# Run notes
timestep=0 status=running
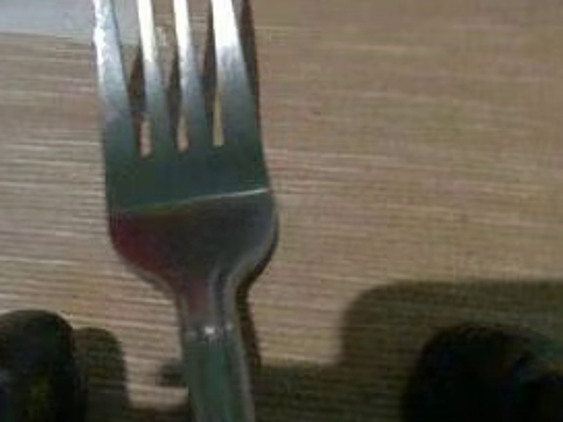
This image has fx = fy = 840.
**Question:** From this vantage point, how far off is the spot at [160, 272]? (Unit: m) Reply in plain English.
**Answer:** It's roughly 0.118 meters from the lens.

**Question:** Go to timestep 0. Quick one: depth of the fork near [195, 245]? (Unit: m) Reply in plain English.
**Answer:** Somewhere near 0.122 meters.

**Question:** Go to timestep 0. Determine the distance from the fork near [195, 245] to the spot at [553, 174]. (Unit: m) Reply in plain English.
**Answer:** roughly 0.056 meters

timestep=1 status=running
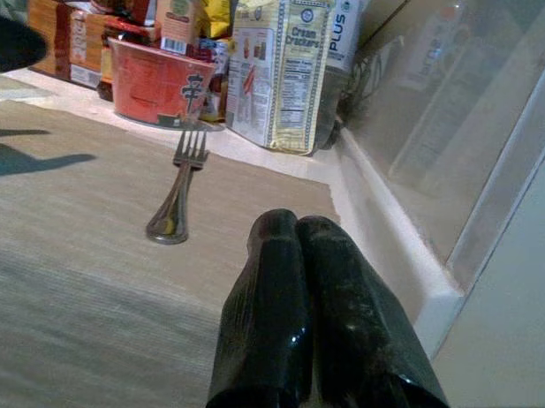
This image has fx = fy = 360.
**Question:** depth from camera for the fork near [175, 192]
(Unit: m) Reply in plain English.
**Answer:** The depth is 0.234 meters.

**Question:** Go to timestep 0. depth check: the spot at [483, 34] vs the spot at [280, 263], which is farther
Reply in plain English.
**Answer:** Probably the spot at [483, 34].

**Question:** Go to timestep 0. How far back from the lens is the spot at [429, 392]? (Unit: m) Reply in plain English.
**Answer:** 0.101 meters from the camera.

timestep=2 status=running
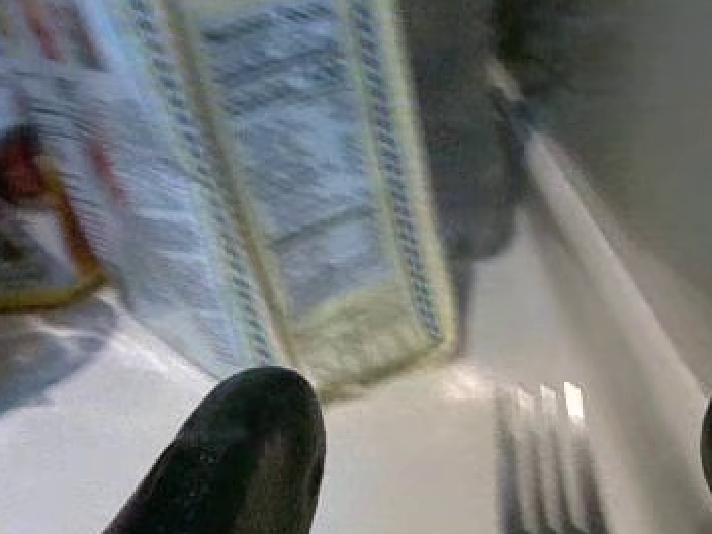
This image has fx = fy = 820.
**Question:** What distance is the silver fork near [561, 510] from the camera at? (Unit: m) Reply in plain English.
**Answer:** Somewhere near 0.191 meters.

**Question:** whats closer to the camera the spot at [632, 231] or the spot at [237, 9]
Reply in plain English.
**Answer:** That's the spot at [237, 9].

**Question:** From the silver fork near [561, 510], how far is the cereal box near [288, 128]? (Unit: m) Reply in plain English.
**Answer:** About 0.125 meters, straight-line.

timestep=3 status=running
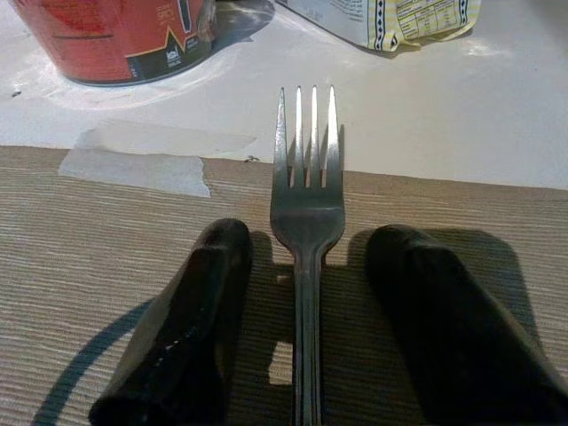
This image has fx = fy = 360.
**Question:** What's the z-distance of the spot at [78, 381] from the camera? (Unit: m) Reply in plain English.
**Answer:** Estimated at 0.090 meters.

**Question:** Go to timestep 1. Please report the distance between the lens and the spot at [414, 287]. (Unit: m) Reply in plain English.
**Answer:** It's 0.145 meters away.

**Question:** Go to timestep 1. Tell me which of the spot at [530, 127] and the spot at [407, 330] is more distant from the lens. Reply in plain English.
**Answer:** The spot at [530, 127] is further.

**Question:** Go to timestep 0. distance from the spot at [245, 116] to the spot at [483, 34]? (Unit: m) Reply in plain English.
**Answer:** Just about 0.049 meters.

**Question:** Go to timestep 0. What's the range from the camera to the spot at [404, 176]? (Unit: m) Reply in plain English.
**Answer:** Approximately 0.133 meters.

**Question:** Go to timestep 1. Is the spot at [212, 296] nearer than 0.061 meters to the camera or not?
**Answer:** no

